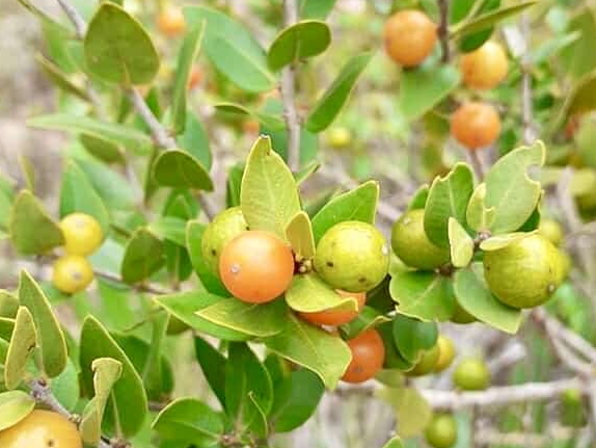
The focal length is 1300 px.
Prompt: Quick sanity check: the unripe green fruit located at (352, 257) more than 300 millimetres out from the camera?
Response: no

Prompt: In terms of distance to the camera, which is greater: the green leaf located at (96, 130) or the green fruit with spot located at (523, 271)? Reply in plain English.
Response: The green leaf, I'd say.

Prompt: Does the branch located at (105, 445) fall at a range of less than 87 millimetres from the camera?
Response: no

Prompt: For this image, is the camera closer to pixel (36, 443) or not, when compared with pixel (218, 444)?
Response: yes

Prompt: Looking at this photo, what's the depth of pixel (259, 385)? Reply in plain English.
Response: Close to 232 millimetres.

Prompt: Measure the green fruit with spot located at (523, 271) to the branch located at (105, 445), straight line. Reply in plain English.
Response: I get 74 millimetres.

Prompt: At what distance from the camera does pixel (363, 322) appear? Reply in plain English.
Response: Estimated at 224 millimetres.

Prompt: how far is pixel (259, 385) from the unripe green fruit located at (352, 257) in real life
Reply in plain English.
Response: About 41 millimetres, straight-line.

